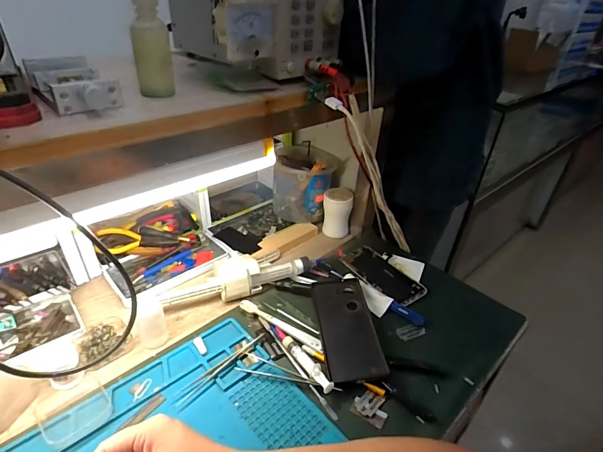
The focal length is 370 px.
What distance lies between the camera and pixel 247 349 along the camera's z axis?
473 millimetres

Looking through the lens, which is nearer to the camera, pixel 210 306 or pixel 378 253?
pixel 210 306

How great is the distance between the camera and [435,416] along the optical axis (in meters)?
0.411

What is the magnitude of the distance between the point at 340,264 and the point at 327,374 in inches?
8.98

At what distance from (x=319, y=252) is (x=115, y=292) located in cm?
33.3

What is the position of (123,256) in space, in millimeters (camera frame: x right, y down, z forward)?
(-292, 51, 603)

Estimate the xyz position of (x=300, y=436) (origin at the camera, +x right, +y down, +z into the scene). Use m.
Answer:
(-0.001, 0.223, 0.391)

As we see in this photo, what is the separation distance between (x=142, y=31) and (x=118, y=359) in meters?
0.378

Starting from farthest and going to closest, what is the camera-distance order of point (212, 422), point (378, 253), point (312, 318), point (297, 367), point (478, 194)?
point (478, 194)
point (378, 253)
point (312, 318)
point (297, 367)
point (212, 422)

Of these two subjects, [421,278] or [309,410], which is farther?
[421,278]

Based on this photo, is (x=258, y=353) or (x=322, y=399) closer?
(x=322, y=399)

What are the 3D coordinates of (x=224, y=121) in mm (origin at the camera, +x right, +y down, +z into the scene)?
(-80, -108, 381)

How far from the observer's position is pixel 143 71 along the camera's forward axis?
14.75 inches

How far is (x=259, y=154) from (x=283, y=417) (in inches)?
11.80

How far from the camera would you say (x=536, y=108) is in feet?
3.696

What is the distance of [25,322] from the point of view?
498 mm

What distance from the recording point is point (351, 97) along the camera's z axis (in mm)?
463

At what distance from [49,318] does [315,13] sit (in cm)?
52.9

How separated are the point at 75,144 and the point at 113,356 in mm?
291

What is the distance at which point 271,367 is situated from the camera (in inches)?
17.89

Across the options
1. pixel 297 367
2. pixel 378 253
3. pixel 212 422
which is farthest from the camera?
pixel 378 253

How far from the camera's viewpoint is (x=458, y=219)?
1.167 m

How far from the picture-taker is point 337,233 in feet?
2.317
